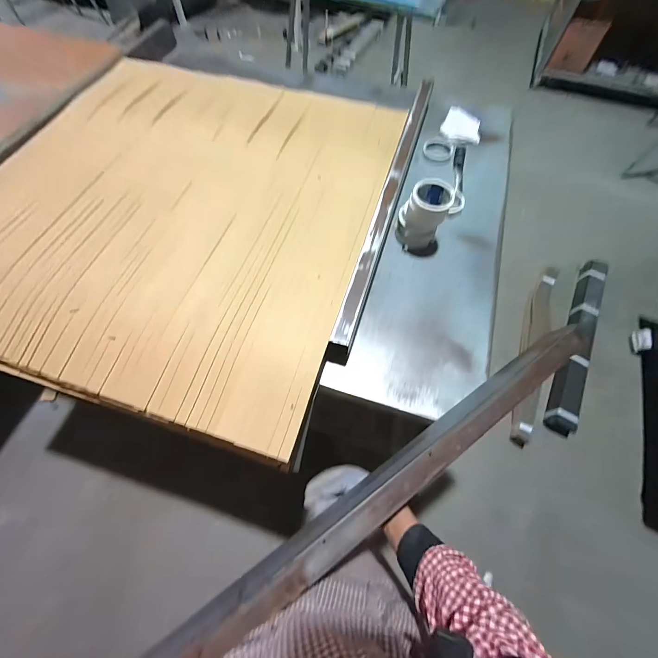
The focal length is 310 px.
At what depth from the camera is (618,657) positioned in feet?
3.371

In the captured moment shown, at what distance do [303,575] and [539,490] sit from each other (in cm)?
129.0

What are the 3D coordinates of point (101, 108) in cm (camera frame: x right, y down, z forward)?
(-72.7, -70.4, 99.5)

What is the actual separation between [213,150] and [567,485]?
1.714 metres

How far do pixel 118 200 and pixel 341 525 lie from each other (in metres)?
0.891

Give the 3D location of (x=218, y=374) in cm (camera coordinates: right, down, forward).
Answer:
(-21.1, 8.7, 59.7)

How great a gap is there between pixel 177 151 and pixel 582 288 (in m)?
1.855

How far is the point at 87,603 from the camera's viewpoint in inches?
49.69

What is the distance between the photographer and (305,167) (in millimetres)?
825

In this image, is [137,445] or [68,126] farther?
[137,445]

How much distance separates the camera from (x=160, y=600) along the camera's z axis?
1.431m

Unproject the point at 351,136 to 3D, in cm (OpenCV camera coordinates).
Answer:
(6.0, -52.4, 85.0)

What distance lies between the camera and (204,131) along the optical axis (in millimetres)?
900

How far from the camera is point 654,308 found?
1407 millimetres

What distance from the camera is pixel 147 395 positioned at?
589 mm

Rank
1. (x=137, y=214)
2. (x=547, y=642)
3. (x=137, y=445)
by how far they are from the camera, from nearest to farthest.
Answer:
1. (x=137, y=214)
2. (x=547, y=642)
3. (x=137, y=445)

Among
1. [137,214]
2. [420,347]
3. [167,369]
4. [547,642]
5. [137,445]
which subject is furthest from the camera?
[137,445]

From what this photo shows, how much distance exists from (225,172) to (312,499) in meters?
0.805

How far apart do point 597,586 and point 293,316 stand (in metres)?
1.476

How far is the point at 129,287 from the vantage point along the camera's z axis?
2.187 feet

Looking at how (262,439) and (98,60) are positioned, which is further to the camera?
(98,60)

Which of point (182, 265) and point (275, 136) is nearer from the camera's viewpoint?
point (182, 265)

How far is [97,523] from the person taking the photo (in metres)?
1.346
